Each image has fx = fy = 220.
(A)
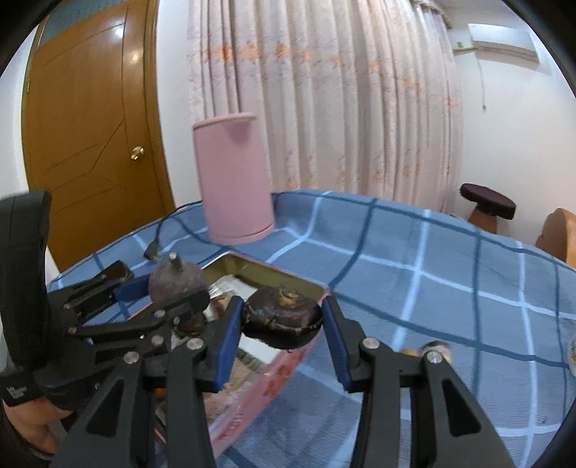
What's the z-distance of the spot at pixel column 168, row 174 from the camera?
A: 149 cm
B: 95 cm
B
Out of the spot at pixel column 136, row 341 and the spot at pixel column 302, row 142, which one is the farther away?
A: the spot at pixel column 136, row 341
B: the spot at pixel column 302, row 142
B
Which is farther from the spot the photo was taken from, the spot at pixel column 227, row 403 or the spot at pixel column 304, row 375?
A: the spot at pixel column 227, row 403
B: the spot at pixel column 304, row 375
B
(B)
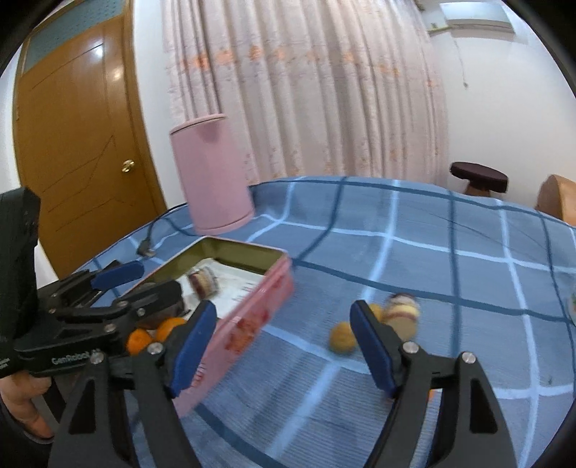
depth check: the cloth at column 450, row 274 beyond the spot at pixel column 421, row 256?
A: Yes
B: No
B
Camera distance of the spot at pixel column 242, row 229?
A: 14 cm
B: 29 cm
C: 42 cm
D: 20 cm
C
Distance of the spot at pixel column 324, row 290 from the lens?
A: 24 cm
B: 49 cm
A
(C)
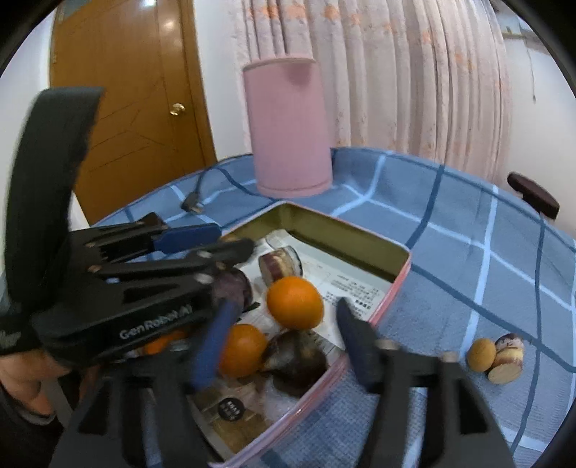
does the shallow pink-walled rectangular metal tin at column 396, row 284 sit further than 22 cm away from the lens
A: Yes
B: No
B
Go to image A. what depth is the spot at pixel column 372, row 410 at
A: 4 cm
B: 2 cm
A
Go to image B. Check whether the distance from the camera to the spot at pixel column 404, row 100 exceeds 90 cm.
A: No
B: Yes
B
